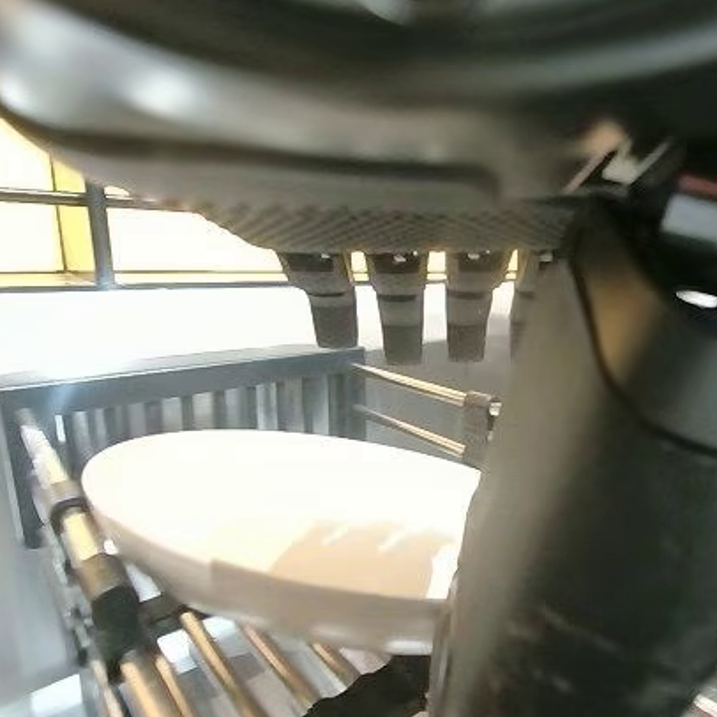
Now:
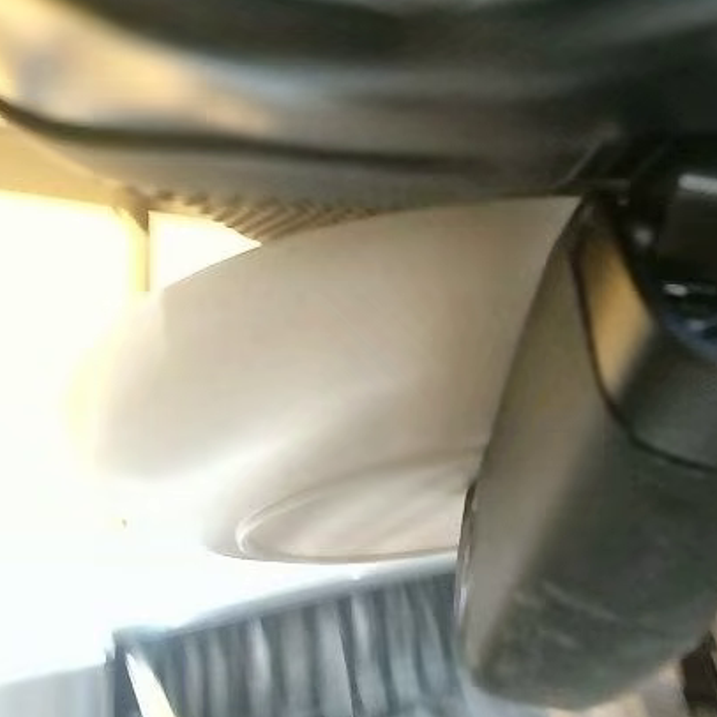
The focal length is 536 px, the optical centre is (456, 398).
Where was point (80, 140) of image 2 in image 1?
on the gripper
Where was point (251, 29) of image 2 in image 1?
on the gripper
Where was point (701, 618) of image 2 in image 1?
on the gripper
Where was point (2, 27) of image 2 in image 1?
on the gripper
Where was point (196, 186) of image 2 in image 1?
on the gripper
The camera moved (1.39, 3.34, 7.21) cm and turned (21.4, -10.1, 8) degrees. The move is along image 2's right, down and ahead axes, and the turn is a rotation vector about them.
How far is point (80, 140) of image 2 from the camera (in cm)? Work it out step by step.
In image 1: it moves with the camera, so can't triangulate
Depth by eye ≈ 5.5 cm
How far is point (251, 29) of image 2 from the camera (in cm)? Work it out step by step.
In image 1: it moves with the camera, so can't triangulate
Depth by eye ≈ 4.3 cm
